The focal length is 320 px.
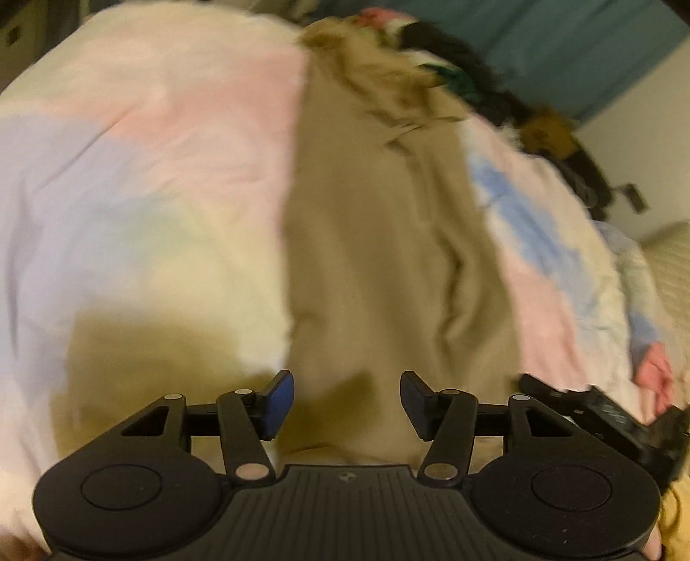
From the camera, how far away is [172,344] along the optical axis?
15.9cm

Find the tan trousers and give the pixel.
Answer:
(380, 259)

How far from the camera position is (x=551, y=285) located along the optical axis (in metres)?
0.436

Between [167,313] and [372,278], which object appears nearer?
[167,313]

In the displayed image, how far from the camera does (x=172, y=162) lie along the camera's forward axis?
7.90 inches

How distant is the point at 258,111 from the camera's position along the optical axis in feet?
0.872

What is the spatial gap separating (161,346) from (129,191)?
4.49 inches

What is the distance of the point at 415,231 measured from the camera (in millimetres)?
292

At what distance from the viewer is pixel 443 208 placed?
325 millimetres

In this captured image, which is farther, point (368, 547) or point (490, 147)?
point (490, 147)

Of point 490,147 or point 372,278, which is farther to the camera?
point 490,147

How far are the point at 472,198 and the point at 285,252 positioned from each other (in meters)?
0.257

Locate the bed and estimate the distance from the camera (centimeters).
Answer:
[151, 173], 18.9 centimeters

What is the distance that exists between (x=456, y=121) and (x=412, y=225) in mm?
272

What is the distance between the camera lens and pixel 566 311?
43.1 centimetres

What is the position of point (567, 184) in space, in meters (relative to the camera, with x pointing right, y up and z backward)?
(0.936, 0.496, -1.058)

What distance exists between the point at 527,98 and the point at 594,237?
121.8 cm

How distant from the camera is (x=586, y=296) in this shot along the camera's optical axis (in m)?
0.533

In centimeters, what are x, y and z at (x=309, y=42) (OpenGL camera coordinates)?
(-5.4, 37.4, -34.9)
